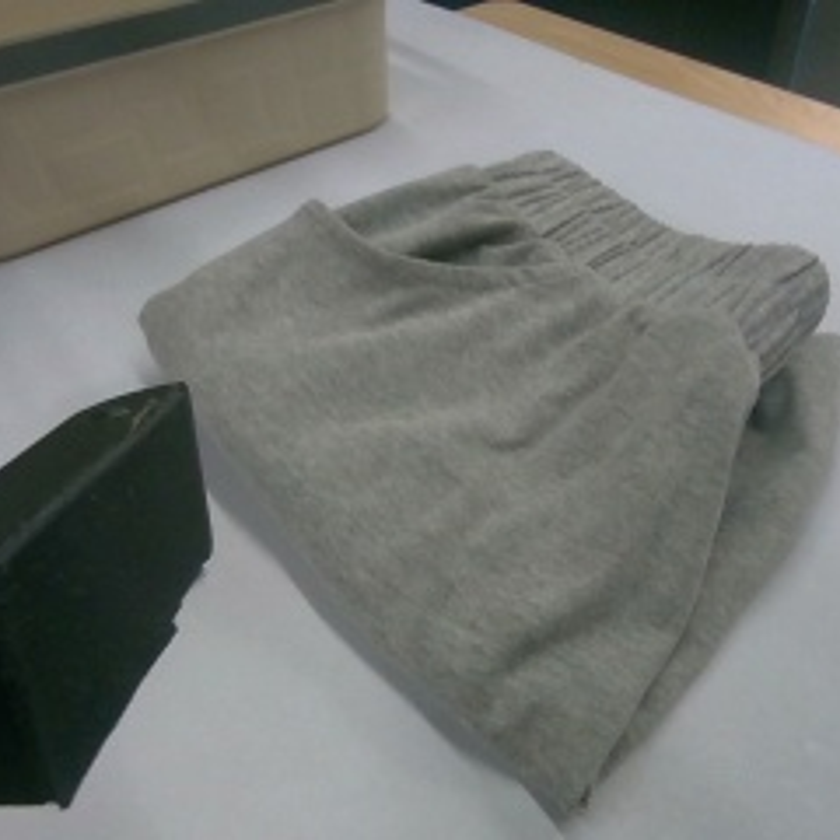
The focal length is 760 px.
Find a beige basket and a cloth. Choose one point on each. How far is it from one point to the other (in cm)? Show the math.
Beige basket: at (40, 113), depth ≈ 32.1 cm
Cloth: at (498, 421), depth ≈ 23.9 cm
Gap in the image plane ≈ 23.4 cm
Depth gap = 32.1 - 23.9 = 8.2 cm
Distance = sqrt(gap in the image plane^2 + depth gap^2) = sqrt(23.4^2 + 8.2^2) = 24.8 cm
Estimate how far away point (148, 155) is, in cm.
36.3
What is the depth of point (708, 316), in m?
0.227
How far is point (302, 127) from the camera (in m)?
0.410
